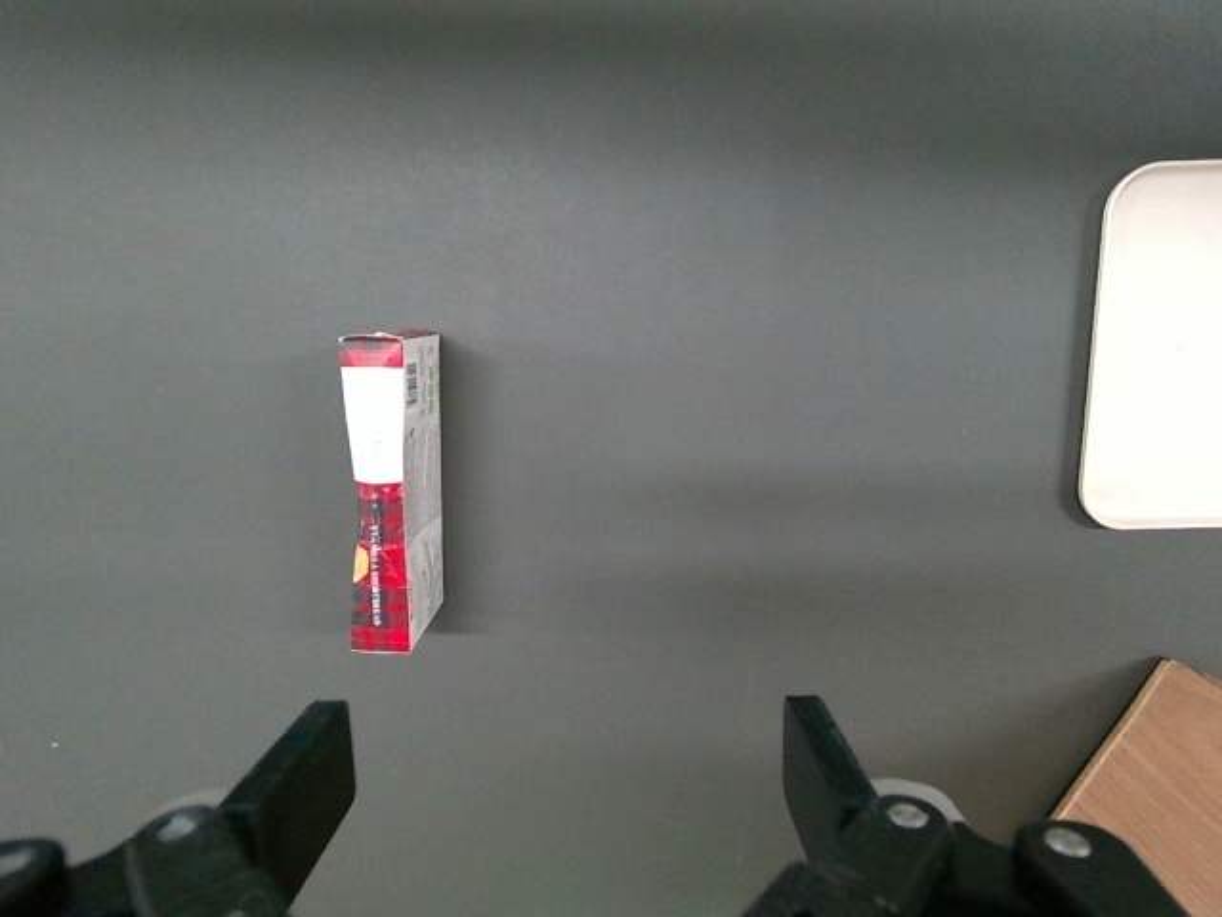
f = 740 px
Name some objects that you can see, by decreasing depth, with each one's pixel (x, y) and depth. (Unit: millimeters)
1. white tray: [1152, 459], 548 mm
2. brown wooden block: [1156, 782], 542 mm
3. red and white box: [390, 381], 433 mm

